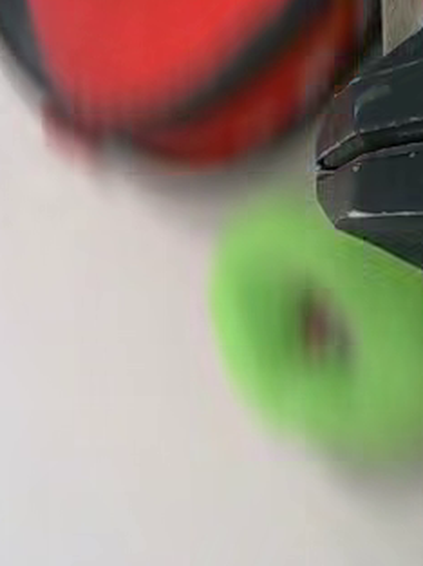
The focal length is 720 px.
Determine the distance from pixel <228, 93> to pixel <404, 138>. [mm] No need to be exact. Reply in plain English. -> The direct distance between pixel <228, 93> and pixel <404, 138> works out to 109 millimetres.
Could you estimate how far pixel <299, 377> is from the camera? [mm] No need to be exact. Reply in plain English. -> Pixel <299, 377> appears at a camera distance of 166 millimetres.
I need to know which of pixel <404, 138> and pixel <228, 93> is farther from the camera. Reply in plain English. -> Of pixel <404, 138> and pixel <228, 93>, the more remote from the camera is pixel <228, 93>.
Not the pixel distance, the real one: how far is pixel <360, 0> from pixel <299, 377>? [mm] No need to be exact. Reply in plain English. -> distance from pixel <360, 0> to pixel <299, 377> is roughly 85 millimetres
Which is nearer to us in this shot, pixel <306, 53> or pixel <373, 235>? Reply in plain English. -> In the comparison between pixel <306, 53> and pixel <373, 235>, the closer to the camera is pixel <373, 235>.
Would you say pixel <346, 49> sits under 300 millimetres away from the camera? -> Yes
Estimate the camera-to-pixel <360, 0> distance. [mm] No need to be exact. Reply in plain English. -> Pixel <360, 0> appears at a camera distance of 148 millimetres.
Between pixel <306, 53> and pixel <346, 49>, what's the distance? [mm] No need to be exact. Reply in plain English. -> The vector from pixel <306, 53> to pixel <346, 49> has a length of 9 millimetres.
